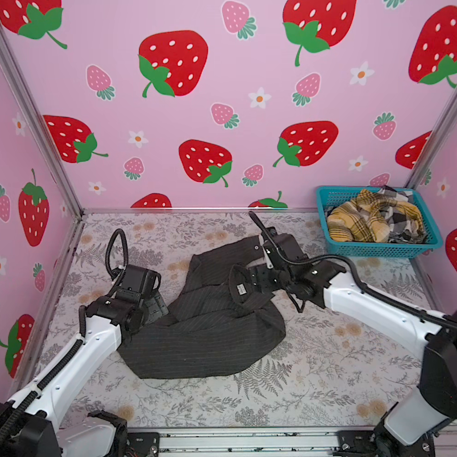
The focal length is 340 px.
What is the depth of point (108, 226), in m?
1.190
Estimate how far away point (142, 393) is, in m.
0.839
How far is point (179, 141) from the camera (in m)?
1.061
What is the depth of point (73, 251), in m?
1.139
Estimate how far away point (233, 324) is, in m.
0.912
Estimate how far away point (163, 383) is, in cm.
84.9
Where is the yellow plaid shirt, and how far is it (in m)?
(343, 220), 1.052 m
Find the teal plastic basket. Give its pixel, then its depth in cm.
(327, 196), 117.6 cm
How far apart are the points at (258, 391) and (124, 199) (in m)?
0.795
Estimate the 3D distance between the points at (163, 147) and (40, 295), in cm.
60.3
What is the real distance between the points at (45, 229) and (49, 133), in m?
0.294
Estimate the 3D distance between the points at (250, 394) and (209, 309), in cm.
24.6
